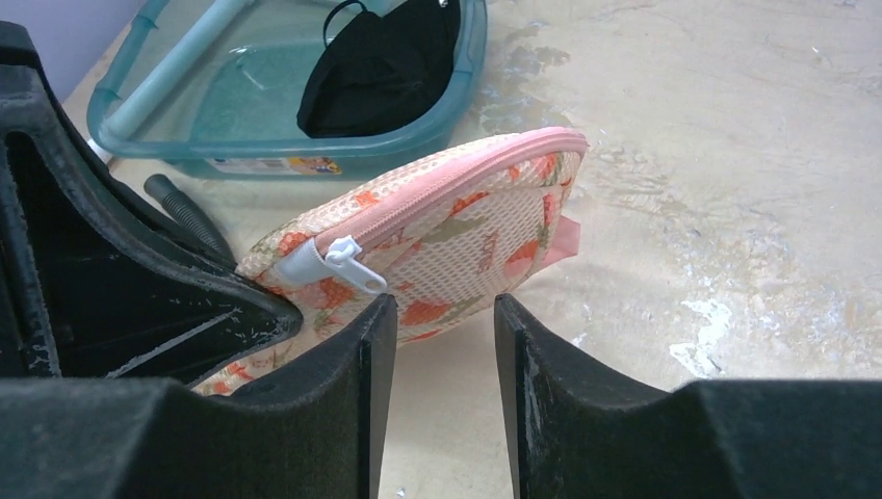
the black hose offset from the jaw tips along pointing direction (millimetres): 219
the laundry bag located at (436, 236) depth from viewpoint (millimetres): 147
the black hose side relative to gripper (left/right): left
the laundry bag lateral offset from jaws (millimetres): left 3
